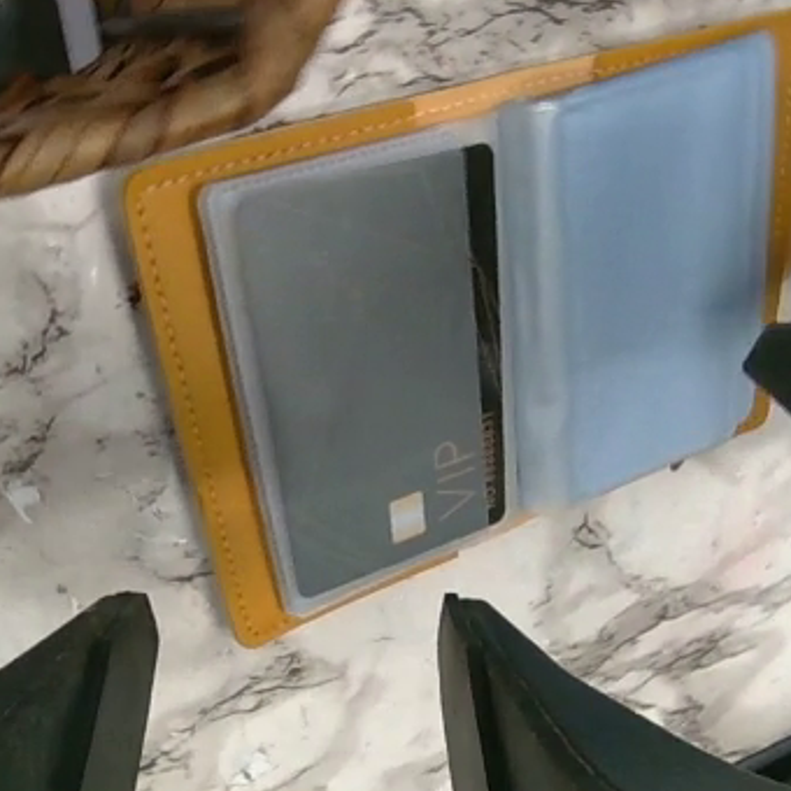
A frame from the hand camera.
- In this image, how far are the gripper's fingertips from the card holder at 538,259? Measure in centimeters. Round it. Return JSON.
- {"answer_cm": 9}
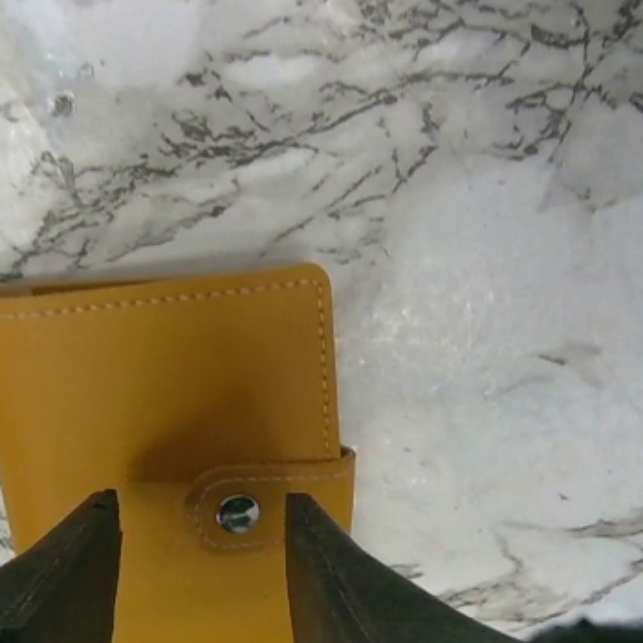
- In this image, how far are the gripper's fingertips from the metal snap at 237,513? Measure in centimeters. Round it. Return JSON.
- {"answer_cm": 2}
